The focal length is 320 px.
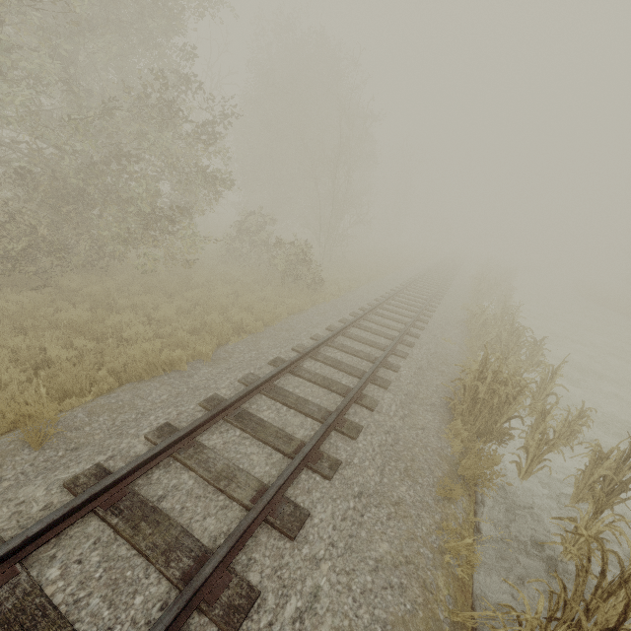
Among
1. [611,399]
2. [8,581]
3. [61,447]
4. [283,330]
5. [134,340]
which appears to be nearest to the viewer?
[8,581]

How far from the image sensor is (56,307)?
8594mm

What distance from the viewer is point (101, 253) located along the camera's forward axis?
11367mm

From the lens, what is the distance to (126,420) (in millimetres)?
4898

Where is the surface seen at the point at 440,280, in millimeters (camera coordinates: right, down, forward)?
(8734, -2451, 22094)

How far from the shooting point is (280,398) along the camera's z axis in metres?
5.81

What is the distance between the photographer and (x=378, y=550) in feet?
12.3

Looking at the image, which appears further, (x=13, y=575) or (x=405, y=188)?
(x=405, y=188)

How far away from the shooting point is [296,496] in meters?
4.04

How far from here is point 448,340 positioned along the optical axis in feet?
36.3

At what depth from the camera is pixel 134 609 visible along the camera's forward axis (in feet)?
8.90

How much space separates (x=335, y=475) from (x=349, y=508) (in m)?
0.47

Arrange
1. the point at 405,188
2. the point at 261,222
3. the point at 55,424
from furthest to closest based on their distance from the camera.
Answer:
1. the point at 405,188
2. the point at 261,222
3. the point at 55,424

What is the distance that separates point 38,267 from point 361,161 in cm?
2685

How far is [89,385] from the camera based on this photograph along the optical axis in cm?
603

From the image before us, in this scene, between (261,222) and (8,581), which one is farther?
(261,222)

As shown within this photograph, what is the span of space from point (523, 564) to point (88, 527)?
5.74 m

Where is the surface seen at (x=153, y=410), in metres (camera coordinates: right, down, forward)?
(-2.66, 1.56, 5.18)

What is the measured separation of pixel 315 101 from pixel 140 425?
31.2m

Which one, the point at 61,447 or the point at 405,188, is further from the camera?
the point at 405,188

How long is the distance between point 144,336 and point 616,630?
28.7ft

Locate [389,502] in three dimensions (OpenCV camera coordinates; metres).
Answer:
(1.04, 2.61, 4.40)
